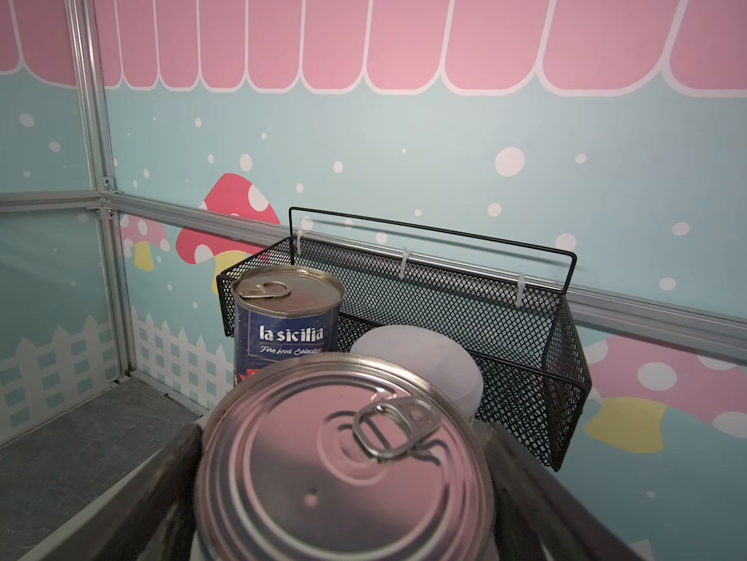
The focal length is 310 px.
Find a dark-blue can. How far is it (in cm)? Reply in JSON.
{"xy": [287, 298], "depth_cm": 19.6}
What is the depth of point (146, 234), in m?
0.71
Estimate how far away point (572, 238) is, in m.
0.36
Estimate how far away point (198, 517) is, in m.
0.07
